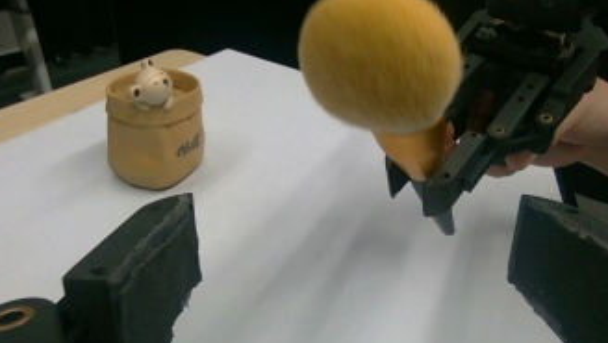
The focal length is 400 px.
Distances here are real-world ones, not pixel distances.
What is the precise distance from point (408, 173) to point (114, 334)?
0.463ft

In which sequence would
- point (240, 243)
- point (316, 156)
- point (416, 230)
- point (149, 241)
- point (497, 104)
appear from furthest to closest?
point (316, 156) → point (416, 230) → point (240, 243) → point (497, 104) → point (149, 241)

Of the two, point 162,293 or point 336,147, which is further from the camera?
point 336,147

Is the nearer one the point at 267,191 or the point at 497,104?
the point at 497,104

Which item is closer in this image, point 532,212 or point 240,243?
point 532,212

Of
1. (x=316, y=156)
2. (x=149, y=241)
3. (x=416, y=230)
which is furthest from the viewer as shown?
(x=316, y=156)

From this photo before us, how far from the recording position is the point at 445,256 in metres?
0.321

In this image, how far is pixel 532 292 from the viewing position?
8.5 centimetres

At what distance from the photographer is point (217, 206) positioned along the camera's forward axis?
1.111 ft

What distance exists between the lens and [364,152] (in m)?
0.438

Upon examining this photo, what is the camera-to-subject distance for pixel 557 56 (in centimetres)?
19.9

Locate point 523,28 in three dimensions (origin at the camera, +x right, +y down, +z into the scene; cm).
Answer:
(11.9, -7.7, 21.5)

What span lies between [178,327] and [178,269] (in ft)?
0.597

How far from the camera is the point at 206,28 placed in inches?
51.12

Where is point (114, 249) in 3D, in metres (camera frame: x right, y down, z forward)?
(-0.034, 0.014, 0.073)

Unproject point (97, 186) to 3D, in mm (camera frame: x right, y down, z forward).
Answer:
(-173, 13, 343)

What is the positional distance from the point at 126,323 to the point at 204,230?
0.829 ft

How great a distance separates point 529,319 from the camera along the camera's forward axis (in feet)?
0.912

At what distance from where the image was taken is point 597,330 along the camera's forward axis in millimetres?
69

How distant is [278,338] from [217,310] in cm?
4.4

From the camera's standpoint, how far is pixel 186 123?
0.336m

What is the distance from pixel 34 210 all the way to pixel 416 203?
0.318 m

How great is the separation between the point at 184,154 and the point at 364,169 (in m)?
0.176
